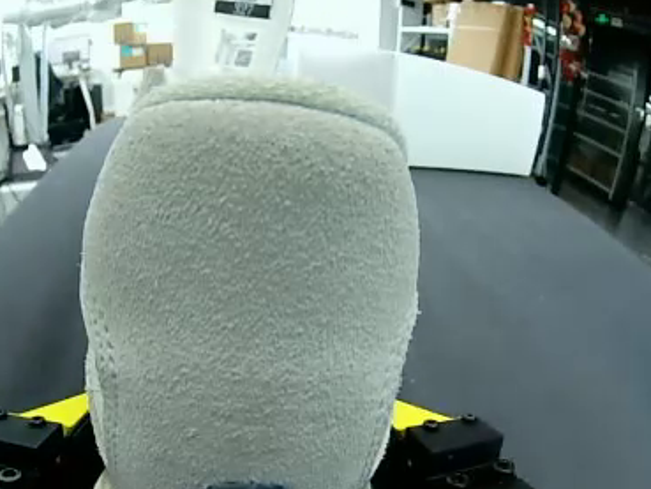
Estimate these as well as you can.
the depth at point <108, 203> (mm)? 53
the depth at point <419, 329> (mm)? 192
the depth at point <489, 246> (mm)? 301
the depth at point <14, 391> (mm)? 107
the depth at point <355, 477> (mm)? 65
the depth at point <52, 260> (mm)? 192
